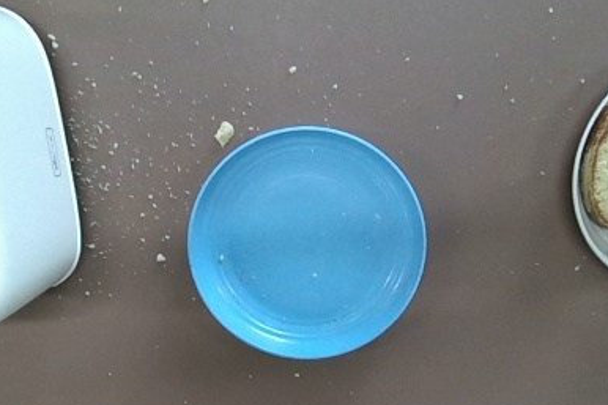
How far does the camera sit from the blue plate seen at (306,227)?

52.2 centimetres.

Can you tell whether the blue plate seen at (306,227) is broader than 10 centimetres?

Yep.

